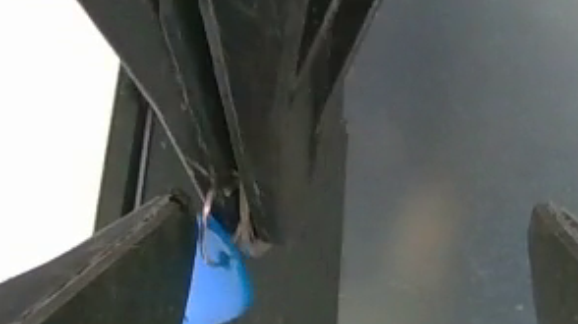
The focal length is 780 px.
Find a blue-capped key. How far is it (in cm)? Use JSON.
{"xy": [219, 295], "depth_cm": 15.1}
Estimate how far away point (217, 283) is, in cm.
15.1
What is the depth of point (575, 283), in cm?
11.2
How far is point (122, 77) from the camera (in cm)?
48.1
